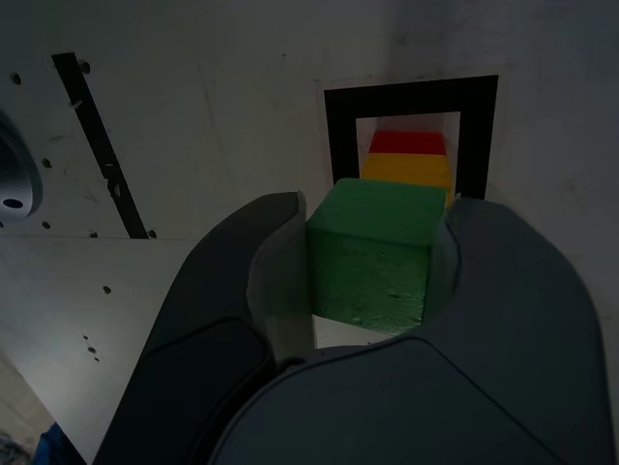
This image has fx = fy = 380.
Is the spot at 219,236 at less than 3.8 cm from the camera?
no
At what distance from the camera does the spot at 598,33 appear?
18.6 cm
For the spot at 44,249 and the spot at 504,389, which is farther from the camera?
the spot at 44,249
